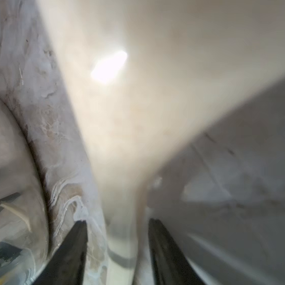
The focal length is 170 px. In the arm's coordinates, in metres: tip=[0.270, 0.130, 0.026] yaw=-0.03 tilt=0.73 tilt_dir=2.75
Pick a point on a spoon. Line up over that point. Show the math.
Spoon: at (121, 246)
Where the gripper would land: (133, 216)
Offset right in the image ≈ -0.010 m
Offset up in the image ≈ -0.029 m
Image right, in the arm's axes = (cos(yaw), sin(yaw)) = (cos(-0.03), sin(-0.03)) = (1.000, -0.030)
Image up, in the arm's axes = (-sin(yaw), cos(yaw)) = (0.030, 1.000)
Move = offset right × image right + offset up × image up = -0.010 × (1.000, -0.030) + (-0.029) × (0.030, 1.000) = (-0.011, -0.029) m
Target = tip + move = (0.270, 0.130) + (-0.011, -0.029) = (0.259, 0.101) m
Length of the move = √((-0.011)² + (-0.029)²) = 0.031 m
Already lined up (within 0.02 m)? 0.031 ≥ 0.02, so no
